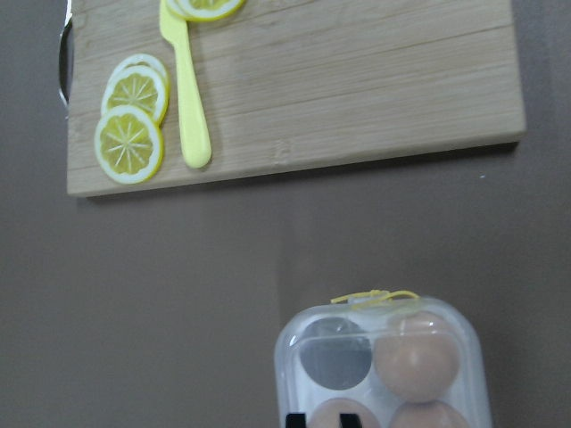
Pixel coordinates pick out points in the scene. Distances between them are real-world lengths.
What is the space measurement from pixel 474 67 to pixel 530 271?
0.401 feet

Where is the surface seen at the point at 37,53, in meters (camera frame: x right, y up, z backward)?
(-0.233, 0.149, -0.384)

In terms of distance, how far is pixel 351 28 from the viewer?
26.6 cm

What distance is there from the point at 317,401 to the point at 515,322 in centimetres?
12.2

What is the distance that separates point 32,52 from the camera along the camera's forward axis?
0.39 metres

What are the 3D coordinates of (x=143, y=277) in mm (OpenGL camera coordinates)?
(-112, -51, -323)

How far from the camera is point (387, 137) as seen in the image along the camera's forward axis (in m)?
0.25

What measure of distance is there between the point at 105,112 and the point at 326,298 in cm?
21.4

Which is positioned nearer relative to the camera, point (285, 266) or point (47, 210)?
point (285, 266)

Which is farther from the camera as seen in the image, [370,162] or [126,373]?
[126,373]

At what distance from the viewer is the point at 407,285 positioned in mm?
257

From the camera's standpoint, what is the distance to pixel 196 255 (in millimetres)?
309

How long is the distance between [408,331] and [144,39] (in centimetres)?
28.3

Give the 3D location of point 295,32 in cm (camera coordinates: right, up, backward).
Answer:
(0.6, 12.2, -27.9)

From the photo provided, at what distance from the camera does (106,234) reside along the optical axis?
0.34 m

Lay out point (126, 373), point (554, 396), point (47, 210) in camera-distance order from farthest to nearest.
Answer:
point (47, 210), point (126, 373), point (554, 396)

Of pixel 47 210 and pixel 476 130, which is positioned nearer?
pixel 476 130

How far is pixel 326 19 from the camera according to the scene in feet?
0.90

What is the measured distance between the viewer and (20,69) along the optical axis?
1.280 ft

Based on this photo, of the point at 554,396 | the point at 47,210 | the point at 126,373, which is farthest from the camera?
the point at 47,210

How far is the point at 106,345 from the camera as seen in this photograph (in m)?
0.33

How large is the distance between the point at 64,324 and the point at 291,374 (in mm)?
213

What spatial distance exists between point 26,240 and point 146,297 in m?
0.14
